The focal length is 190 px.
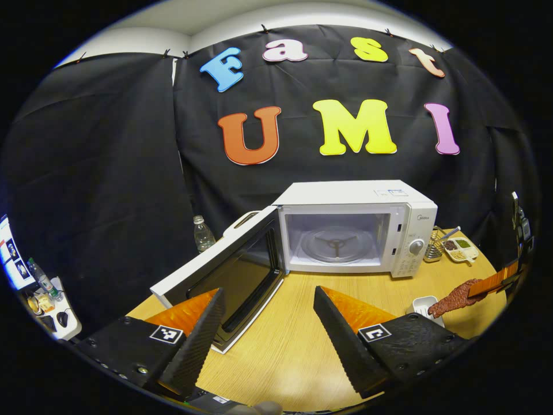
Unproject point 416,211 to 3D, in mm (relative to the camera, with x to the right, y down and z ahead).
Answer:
(306, 9, 317)

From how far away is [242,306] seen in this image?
1.142 feet

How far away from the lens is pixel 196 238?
0.503 metres

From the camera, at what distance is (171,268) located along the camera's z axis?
2.739ft

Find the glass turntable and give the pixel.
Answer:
(335, 245)

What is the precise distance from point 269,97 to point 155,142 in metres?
0.587

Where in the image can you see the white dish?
(424,304)

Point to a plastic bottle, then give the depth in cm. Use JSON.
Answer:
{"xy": [202, 233], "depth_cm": 49.9}

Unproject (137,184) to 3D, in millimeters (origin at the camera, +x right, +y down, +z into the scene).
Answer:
(-642, -123, 669)

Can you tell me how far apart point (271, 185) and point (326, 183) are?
11.19 inches

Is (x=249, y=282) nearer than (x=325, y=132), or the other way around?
(x=249, y=282)

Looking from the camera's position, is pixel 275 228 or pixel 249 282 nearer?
pixel 249 282

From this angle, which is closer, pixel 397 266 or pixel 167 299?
pixel 167 299

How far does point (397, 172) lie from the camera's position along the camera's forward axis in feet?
2.188

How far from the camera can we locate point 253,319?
1.161ft

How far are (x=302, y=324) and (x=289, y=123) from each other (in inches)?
31.74

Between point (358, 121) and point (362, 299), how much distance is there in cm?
74.3

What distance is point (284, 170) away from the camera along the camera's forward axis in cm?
78.6

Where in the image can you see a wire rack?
(434,247)

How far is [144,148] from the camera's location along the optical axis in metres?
0.663

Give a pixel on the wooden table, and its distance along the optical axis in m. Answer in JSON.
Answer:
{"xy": [297, 340], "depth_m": 0.288}

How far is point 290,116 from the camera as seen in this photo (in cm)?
70.8

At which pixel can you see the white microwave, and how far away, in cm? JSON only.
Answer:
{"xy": [355, 199], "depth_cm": 40.2}
